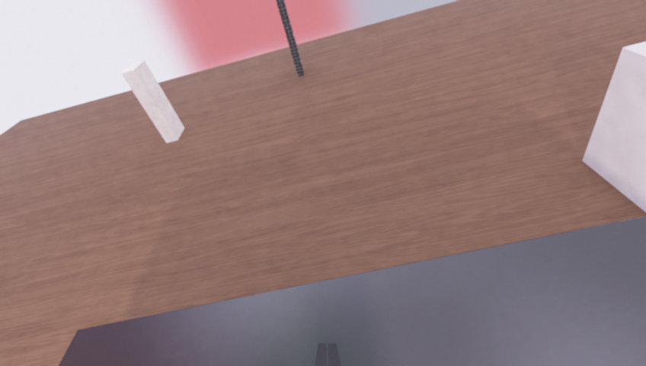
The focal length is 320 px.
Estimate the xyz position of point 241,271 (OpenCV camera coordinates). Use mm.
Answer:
(-387, 420, 1507)

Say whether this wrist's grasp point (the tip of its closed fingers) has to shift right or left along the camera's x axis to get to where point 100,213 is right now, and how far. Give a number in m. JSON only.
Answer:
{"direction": "left", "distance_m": 1.537}

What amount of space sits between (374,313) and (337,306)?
2.15 inches

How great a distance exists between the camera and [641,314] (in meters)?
0.362

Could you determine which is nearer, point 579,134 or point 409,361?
point 409,361

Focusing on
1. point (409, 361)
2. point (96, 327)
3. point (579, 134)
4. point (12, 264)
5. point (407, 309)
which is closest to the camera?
point (409, 361)

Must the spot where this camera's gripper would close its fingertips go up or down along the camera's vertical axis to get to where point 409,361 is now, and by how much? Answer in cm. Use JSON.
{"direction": "down", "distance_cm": 13.2}

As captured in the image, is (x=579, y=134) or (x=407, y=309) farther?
(x=579, y=134)

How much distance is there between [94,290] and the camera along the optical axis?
1639 mm

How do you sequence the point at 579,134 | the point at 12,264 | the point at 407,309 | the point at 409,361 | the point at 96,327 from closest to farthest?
1. the point at 409,361
2. the point at 407,309
3. the point at 96,327
4. the point at 579,134
5. the point at 12,264

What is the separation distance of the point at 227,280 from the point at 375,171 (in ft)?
3.221

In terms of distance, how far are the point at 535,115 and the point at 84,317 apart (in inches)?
104.42

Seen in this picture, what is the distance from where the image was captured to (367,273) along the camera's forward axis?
485mm

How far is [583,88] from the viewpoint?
6.448 feet

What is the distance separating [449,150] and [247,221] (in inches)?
47.80

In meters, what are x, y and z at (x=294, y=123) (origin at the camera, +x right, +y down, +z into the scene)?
(-0.227, -0.469, 2.507)

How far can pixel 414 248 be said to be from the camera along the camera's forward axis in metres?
1.379

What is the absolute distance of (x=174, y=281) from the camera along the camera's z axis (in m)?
1.556

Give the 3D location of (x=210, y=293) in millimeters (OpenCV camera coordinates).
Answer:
(-516, 506, 1452)

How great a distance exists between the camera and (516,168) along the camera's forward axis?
5.226 ft

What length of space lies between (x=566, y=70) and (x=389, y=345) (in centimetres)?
256.8

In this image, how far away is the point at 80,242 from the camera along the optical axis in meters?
1.979

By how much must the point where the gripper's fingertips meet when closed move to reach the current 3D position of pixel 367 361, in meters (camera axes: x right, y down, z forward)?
(0.053, 0.139, 0.233)

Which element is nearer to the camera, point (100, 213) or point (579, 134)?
point (579, 134)

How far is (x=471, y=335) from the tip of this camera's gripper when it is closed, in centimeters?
30.9

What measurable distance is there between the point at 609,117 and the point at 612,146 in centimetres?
12.7

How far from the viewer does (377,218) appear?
1.557 metres
